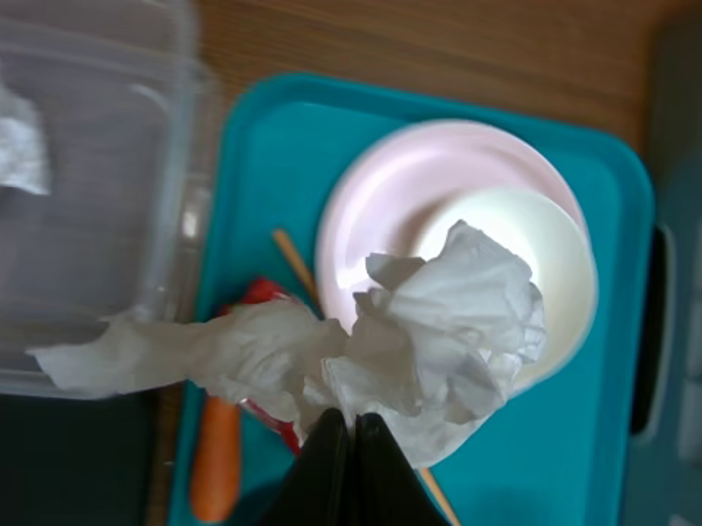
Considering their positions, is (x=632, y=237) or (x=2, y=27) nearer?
(x=2, y=27)

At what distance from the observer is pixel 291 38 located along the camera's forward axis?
1.029 feet

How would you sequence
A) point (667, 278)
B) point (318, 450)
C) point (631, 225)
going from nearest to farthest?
1. point (318, 450)
2. point (667, 278)
3. point (631, 225)

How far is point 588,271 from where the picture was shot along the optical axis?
0.289m

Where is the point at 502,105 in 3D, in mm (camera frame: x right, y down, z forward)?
(108, -112, 338)

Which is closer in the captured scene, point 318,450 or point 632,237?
point 318,450

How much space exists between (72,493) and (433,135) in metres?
0.315

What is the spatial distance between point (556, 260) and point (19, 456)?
35.0 cm

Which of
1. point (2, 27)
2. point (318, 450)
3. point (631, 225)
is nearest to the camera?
point (318, 450)

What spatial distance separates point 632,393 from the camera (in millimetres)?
336

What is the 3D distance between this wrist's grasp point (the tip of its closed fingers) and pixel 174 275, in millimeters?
229

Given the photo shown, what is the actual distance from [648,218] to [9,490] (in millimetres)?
453

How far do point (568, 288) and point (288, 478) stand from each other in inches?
10.88

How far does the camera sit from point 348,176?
0.966 ft

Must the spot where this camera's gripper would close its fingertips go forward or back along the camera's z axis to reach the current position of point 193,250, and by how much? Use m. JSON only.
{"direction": "forward", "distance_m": 0.201}

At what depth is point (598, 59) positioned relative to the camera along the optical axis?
0.352 m

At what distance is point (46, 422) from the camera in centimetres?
28.4

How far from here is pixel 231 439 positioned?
0.282m

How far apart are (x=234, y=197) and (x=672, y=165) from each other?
30.3 cm

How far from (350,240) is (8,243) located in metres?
0.205

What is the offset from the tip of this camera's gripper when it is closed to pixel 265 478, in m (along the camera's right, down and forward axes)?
(-0.054, 0.105, 0.209)

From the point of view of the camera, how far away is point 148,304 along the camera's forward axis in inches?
11.48

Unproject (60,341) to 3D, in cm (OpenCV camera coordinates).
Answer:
(-17.4, 4.7, 28.4)

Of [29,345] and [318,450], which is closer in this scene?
[318,450]

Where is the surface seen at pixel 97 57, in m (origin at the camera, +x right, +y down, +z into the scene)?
(-0.154, -0.125, 0.287)

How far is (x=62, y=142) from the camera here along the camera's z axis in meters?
0.287

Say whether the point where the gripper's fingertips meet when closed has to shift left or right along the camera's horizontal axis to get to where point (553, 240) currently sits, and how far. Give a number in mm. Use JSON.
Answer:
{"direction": "right", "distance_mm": 128}
